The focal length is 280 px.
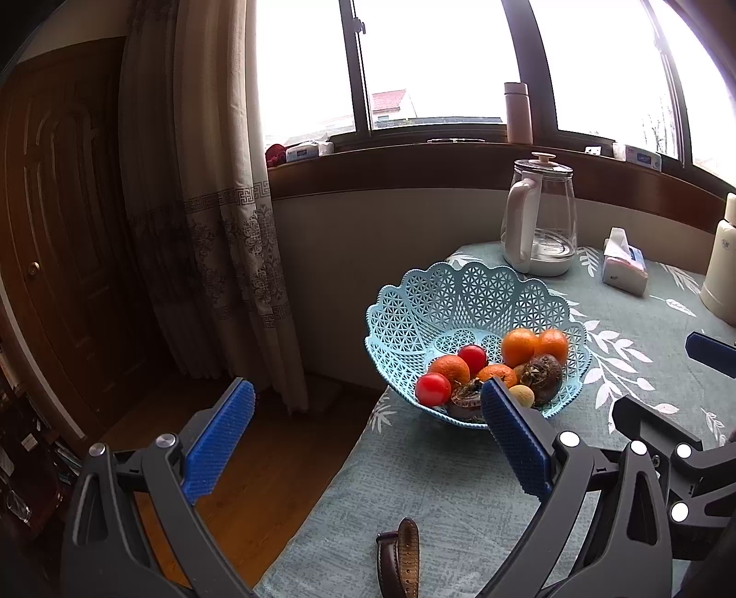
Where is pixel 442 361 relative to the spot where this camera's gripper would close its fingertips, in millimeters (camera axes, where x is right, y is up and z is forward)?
(66, -16, 102)

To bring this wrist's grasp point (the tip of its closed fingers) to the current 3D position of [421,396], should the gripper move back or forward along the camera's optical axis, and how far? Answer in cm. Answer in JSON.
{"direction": "forward", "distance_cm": 7.5}

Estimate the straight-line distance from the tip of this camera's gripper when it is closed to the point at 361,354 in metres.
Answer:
0.90

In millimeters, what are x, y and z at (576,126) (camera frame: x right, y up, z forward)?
(607, 504, 521)

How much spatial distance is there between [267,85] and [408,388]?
1.14m

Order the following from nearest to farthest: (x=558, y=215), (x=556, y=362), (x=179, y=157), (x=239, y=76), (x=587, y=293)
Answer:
1. (x=556, y=362)
2. (x=587, y=293)
3. (x=558, y=215)
4. (x=239, y=76)
5. (x=179, y=157)

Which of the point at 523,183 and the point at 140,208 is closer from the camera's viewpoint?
the point at 523,183

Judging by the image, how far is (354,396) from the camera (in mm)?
1176

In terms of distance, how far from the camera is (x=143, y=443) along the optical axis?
0.93 m

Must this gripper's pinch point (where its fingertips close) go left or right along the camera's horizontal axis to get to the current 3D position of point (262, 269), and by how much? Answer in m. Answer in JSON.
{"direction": "left", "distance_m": 0.317}

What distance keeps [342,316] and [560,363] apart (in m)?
0.81

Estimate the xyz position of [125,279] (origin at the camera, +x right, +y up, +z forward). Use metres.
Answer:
(-1.200, 0.109, 1.035)

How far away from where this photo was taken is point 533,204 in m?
0.37

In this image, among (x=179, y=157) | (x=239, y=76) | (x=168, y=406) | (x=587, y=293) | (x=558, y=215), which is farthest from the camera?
(x=168, y=406)

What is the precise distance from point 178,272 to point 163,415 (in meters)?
0.76

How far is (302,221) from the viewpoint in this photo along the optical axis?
33.96 inches

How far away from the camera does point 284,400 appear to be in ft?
3.49

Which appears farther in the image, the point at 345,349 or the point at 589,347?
the point at 345,349

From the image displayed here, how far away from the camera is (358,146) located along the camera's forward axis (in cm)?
78.3

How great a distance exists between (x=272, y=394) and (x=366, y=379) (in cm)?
47.2

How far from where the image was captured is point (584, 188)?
486 mm

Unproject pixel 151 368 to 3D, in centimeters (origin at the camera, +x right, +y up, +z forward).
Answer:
(-120.9, -37.6, 123.0)

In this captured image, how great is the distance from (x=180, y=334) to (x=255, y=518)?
3.013 ft

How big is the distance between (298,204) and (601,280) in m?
0.83

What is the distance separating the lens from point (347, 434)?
101.3cm

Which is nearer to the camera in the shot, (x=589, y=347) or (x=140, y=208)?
(x=589, y=347)

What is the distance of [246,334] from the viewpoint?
1033 mm
